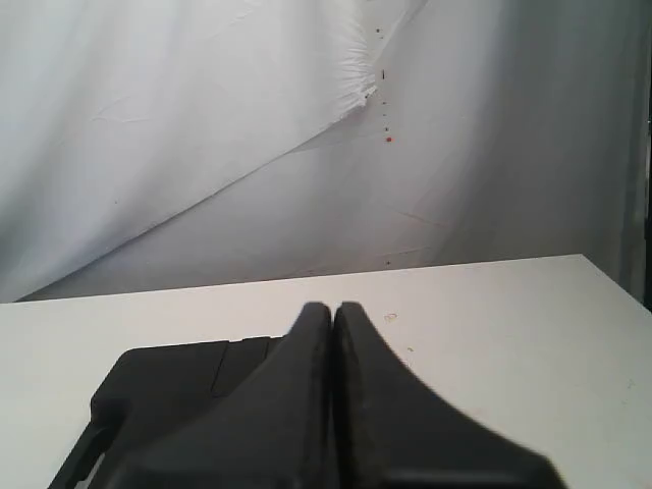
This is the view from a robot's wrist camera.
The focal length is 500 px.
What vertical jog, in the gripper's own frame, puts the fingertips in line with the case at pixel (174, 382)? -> down: 20.0 cm
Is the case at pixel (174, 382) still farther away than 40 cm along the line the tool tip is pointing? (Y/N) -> N
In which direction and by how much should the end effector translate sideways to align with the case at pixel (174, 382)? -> left: 12.5 cm
